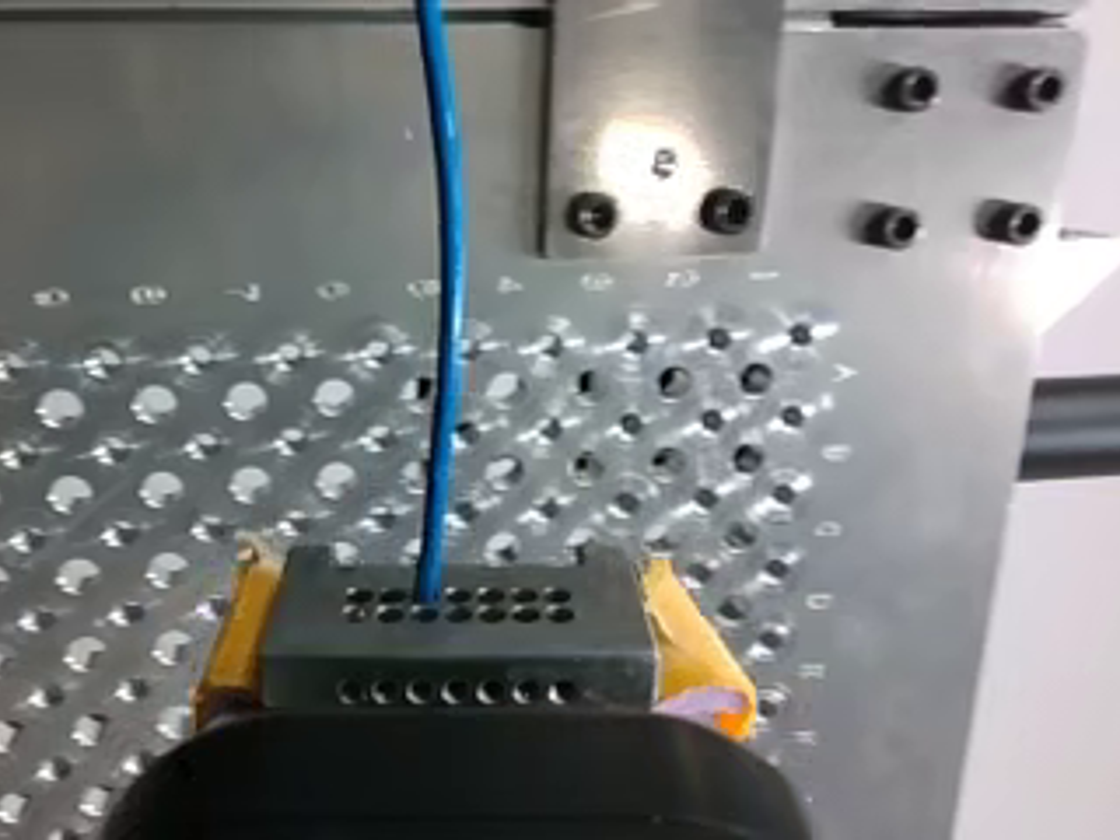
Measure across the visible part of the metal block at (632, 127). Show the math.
True size ≈ 4.9 cm
Endpoints: (552, 123), (772, 134)
Size in pixels = √((772 - 552)² + (134 - 123)²) = 220 px
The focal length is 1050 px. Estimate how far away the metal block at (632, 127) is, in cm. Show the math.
Distance = focal length × true size / size in pixels = 1050 × 4.9 / 220 = 23.4 cm
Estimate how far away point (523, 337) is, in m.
0.242
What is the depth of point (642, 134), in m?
0.227
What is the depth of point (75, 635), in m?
0.248
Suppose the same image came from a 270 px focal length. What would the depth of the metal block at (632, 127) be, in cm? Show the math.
Distance = focal length × true size / size in pixels = 270 × 4.9 / 220 = 6.0 cm
